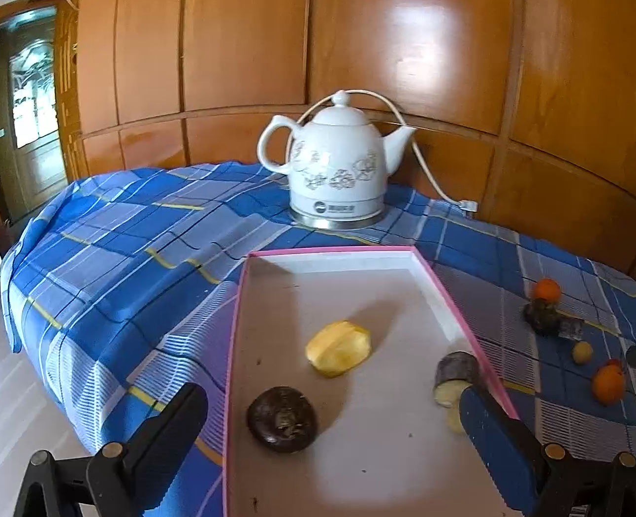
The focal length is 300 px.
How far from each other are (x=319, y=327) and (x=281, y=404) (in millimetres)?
102

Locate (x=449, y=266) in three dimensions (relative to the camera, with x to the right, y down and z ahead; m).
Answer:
(0.165, 0.007, 0.358)

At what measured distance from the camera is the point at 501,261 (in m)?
0.383

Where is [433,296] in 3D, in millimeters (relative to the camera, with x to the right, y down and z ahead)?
(114, 35, 281)

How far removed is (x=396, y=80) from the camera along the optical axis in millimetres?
479

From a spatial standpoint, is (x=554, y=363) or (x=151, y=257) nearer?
(x=554, y=363)

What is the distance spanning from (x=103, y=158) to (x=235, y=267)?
1094 mm

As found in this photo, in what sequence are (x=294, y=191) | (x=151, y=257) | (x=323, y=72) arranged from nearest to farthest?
(x=151, y=257) → (x=294, y=191) → (x=323, y=72)

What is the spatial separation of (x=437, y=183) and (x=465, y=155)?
0.081 metres

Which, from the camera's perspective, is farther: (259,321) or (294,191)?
(294,191)

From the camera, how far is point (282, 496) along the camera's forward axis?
0.139 metres

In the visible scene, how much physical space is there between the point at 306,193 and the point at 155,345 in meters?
0.284

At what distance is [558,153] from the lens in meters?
0.395

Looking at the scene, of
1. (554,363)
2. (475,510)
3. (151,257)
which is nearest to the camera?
(475,510)

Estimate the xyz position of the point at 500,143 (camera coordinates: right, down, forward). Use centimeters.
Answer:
(32.4, -22.0, 45.0)

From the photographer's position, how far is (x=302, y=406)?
6.79 inches

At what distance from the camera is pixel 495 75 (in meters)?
0.390

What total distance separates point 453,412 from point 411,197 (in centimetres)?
46.1

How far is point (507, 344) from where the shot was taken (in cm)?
25.0

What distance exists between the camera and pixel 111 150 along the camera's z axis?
91.6 cm

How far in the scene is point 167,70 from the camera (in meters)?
0.657

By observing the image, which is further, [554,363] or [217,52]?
[217,52]

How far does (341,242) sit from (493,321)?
216 millimetres
